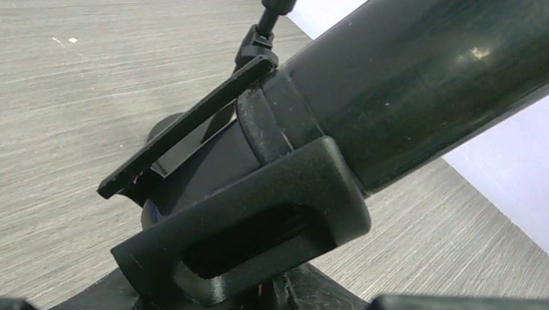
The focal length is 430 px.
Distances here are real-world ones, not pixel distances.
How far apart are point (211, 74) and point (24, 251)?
317mm

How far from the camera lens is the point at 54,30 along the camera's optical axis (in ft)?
1.507

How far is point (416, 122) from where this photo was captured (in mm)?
77

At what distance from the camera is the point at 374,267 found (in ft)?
1.393

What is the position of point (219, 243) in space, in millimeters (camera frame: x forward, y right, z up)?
(77, -10, -16)

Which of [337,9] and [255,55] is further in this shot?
[337,9]

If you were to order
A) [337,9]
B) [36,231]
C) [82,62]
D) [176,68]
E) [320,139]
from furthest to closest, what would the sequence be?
[337,9] → [176,68] → [82,62] → [36,231] → [320,139]

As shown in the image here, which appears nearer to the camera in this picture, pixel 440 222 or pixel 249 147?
pixel 249 147

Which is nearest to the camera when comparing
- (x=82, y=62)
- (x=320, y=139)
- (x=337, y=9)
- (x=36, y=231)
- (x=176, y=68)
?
(x=320, y=139)

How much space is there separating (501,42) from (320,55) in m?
0.029

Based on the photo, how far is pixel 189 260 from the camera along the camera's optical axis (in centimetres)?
7.8

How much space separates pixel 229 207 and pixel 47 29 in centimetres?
47.5

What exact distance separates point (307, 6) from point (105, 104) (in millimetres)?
450

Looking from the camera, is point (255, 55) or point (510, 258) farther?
point (510, 258)

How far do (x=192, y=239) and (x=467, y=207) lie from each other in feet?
1.856

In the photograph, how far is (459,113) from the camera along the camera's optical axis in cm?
7.8

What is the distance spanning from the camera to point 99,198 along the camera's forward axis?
1.106 ft

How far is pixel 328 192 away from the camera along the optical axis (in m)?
0.075

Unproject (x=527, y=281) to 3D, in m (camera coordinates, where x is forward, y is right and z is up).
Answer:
(0.521, 0.290, -0.147)

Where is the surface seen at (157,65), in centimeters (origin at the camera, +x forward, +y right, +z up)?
(49.8, -13.8, 10.5)

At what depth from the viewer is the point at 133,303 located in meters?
0.075

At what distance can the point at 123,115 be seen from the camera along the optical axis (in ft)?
1.366

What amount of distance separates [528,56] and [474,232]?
51.9 cm
